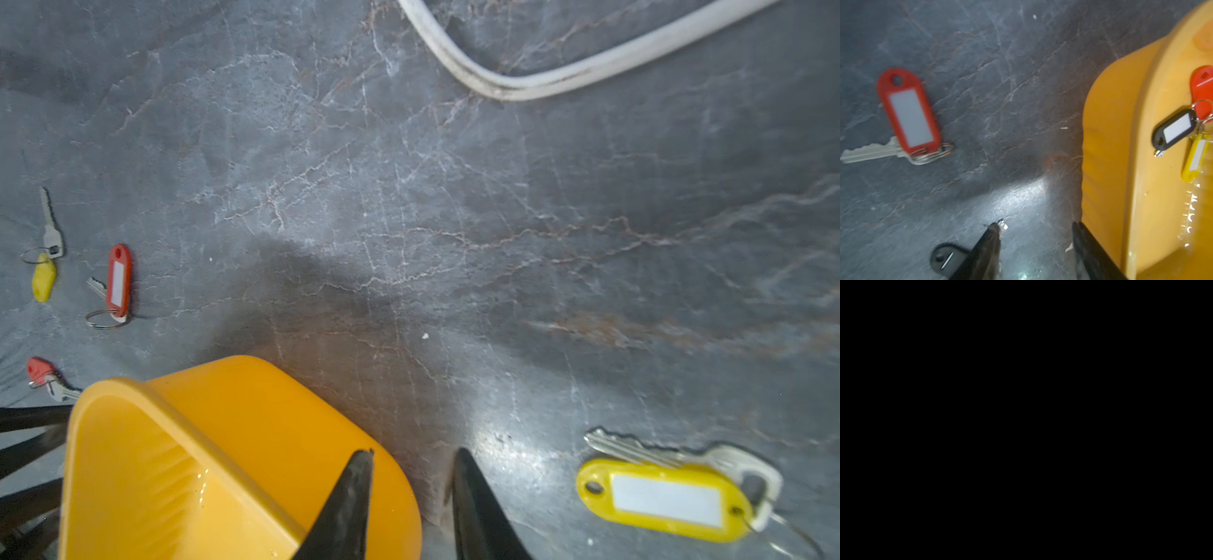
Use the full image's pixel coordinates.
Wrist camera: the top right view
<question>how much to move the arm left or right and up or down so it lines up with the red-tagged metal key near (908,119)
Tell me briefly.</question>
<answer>Shift 7.5 centimeters to the left and 5.6 centimeters up.</answer>
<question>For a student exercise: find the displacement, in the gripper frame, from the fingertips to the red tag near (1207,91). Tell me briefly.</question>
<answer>It needs 15.1 centimeters to the right, 6.0 centimeters up and 8.0 centimeters forward.</answer>
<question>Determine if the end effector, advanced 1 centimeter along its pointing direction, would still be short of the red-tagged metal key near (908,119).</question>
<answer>yes</answer>
